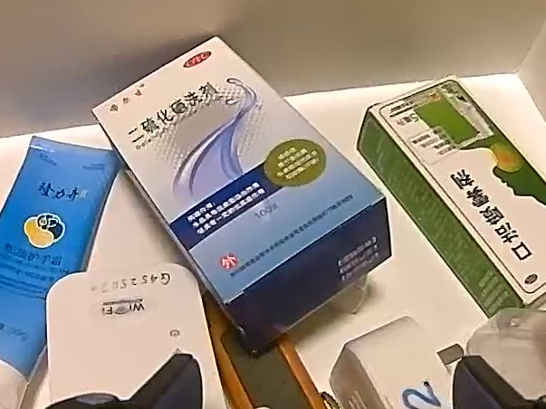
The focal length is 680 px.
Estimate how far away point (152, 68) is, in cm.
29.0
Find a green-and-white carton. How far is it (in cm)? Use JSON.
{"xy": [477, 194], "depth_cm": 28.9}
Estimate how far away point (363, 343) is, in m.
0.228
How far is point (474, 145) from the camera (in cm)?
30.5
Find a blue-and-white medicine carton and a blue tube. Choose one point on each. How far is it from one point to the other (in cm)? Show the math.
Blue-and-white medicine carton: at (245, 189), depth ≈ 23.1 cm
Blue tube: at (28, 263), depth ≈ 25.3 cm
Offset across the image ≈ 9.7 cm
Depth offset = 25.3 - 23.1 = 2.2 cm
Straight-line distance = √(offset across the image² + depth offset²) = √(9.7² + 2.2²) = 9.9 cm
